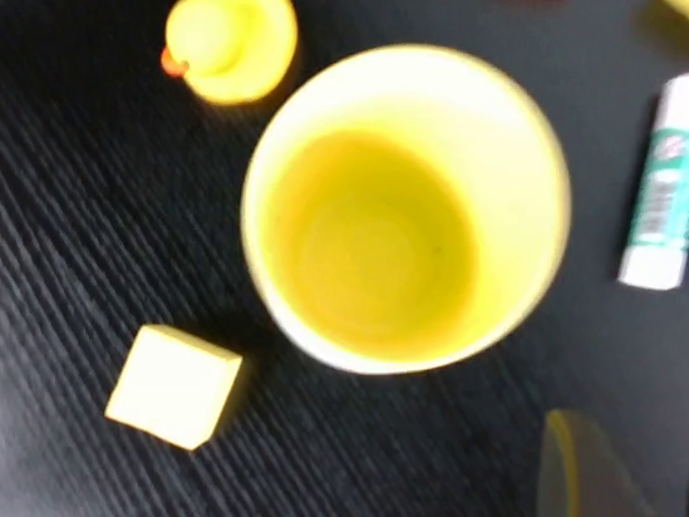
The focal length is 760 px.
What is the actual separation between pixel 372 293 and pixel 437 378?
48 mm

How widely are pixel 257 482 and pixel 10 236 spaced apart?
14.7 cm

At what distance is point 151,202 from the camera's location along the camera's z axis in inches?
12.68

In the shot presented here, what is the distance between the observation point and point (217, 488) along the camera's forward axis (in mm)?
315

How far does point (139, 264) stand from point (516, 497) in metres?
0.185

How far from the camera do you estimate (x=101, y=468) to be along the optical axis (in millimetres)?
314

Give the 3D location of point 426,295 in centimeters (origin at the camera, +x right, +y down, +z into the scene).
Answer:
(3.3, 1.5, 30.3)

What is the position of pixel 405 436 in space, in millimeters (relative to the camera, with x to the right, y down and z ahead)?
(26, 75, 319)

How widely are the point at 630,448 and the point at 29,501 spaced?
0.249m

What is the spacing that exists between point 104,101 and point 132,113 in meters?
0.013

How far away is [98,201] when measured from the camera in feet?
1.058

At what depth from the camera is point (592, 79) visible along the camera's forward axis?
322 millimetres

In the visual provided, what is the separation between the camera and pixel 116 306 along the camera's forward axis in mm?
320

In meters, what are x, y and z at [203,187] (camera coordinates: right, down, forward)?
(-0.060, -0.030, 0.323)

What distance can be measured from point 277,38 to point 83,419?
176 millimetres

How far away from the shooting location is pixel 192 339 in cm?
30.6

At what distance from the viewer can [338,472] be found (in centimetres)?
31.8

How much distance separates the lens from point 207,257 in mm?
321
